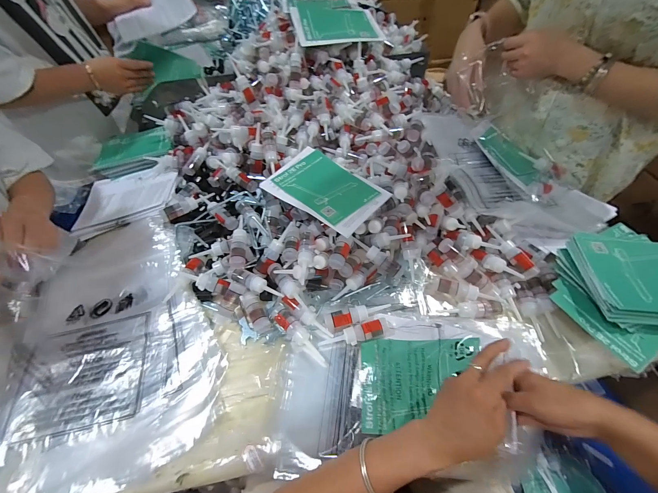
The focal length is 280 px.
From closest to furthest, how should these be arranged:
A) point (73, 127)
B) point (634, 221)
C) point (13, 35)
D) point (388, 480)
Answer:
1. point (388, 480)
2. point (13, 35)
3. point (73, 127)
4. point (634, 221)

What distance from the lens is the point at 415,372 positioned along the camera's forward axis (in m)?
0.392

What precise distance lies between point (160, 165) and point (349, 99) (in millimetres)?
484

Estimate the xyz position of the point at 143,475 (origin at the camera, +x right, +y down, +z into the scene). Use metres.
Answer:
(-0.238, 0.294, 0.358)

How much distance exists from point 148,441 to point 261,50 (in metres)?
0.817

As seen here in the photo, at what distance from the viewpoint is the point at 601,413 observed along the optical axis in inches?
11.91

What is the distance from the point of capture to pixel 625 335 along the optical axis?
389 millimetres

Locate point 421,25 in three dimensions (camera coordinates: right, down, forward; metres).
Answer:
(0.475, -1.136, 1.434)

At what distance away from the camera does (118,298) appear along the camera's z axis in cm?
49.1

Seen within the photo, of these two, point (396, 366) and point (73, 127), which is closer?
point (396, 366)

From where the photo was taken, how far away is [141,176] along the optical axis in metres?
0.678

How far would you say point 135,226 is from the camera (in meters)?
0.565

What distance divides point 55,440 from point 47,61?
79.9cm

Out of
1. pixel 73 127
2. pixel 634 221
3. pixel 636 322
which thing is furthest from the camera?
pixel 634 221

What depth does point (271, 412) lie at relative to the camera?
1.282ft

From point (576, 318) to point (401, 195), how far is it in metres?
0.316

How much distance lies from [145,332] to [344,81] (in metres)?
0.646

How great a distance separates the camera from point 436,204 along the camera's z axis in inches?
20.63

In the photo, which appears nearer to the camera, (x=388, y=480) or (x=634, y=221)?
(x=388, y=480)

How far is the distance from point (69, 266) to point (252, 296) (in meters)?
0.378

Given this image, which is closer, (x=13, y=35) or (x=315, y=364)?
(x=315, y=364)

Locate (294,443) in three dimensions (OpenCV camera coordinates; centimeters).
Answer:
(-4.6, 26.5, 37.3)

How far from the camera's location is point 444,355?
1.332 feet
